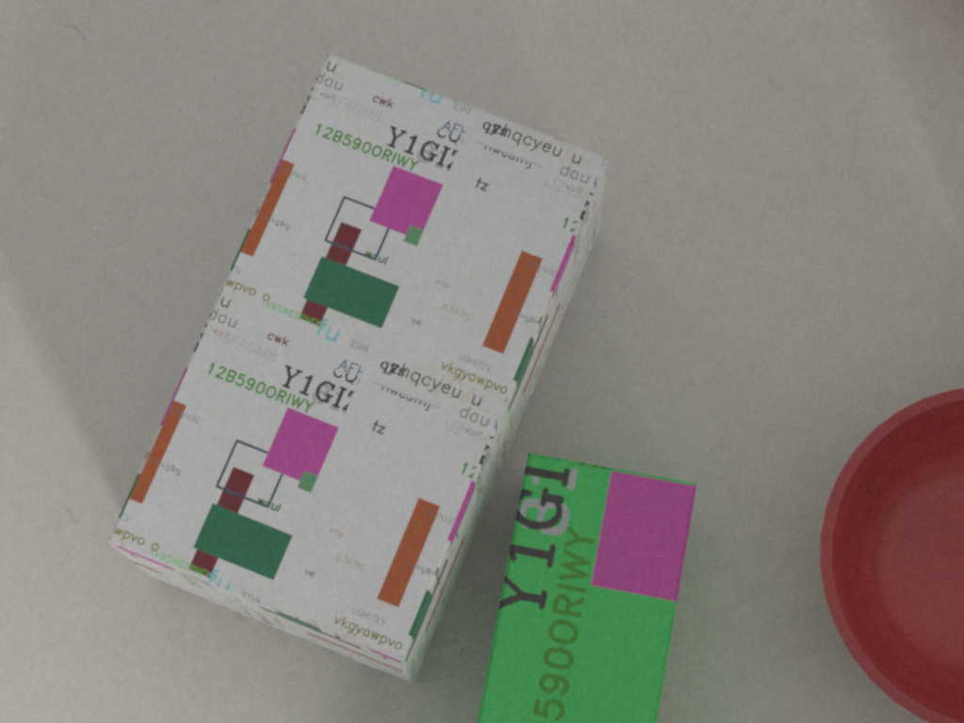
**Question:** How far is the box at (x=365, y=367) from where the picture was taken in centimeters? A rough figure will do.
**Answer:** The depth is 47cm.

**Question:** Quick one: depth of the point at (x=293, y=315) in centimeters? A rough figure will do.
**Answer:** Maybe 47cm.

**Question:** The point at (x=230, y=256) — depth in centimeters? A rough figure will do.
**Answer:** Approximately 54cm.

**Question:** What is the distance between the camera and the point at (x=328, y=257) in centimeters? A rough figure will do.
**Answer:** I'd say 48cm.

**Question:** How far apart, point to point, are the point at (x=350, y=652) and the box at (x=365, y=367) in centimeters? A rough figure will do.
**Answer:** Just about 7cm.

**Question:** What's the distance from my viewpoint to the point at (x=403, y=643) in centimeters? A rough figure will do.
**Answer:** Approximately 46cm.

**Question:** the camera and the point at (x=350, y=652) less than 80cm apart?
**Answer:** Yes.

